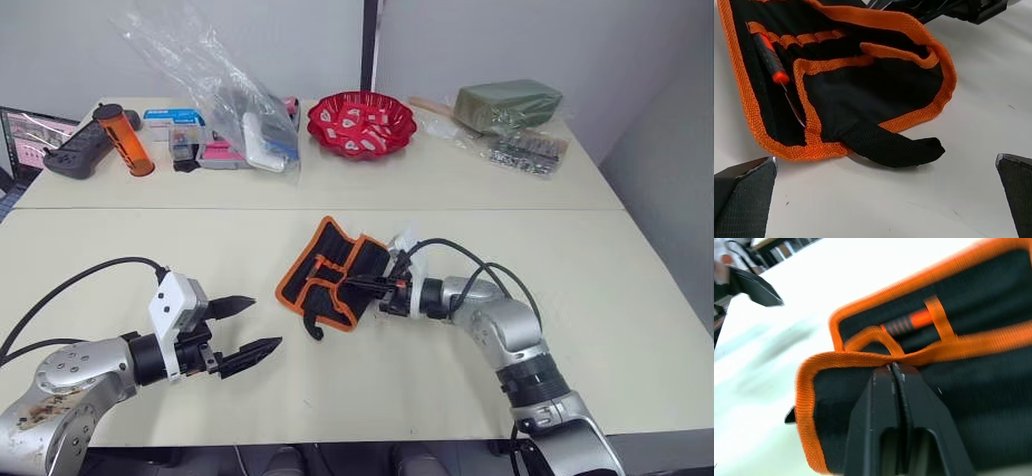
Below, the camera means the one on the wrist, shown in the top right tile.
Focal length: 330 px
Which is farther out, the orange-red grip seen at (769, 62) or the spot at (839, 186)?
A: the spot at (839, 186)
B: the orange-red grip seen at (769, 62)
B
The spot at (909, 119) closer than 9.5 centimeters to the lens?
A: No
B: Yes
A
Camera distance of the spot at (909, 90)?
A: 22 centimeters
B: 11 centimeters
A
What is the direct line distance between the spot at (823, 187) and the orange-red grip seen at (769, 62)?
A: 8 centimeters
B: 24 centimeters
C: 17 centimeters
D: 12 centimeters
A
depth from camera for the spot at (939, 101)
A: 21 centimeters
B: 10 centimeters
A
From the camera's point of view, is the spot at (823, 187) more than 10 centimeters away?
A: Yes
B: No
A
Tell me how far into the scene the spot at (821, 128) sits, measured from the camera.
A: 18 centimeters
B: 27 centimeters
A
